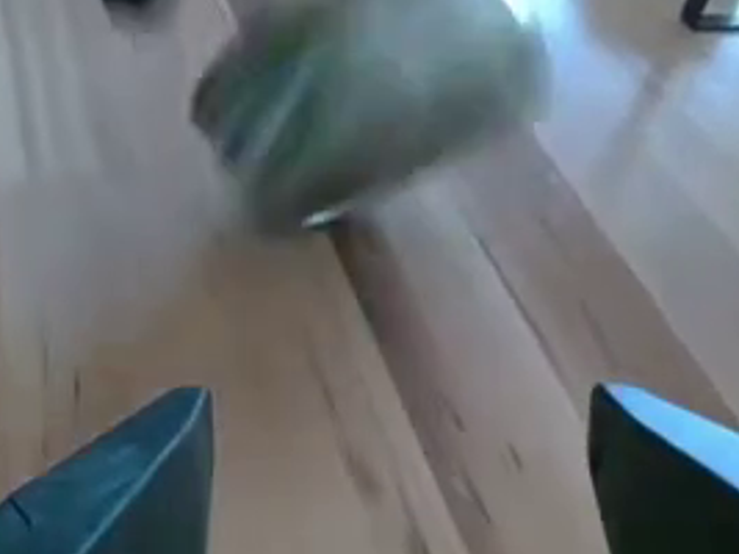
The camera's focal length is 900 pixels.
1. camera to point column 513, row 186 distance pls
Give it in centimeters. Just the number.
28.8
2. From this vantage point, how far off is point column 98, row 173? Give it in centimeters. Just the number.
25.0
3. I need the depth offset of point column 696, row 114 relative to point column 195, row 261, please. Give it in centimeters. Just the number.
11.2
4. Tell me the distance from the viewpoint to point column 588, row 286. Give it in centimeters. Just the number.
26.1
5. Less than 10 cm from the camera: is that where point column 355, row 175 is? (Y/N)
N
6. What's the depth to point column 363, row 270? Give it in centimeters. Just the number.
24.6
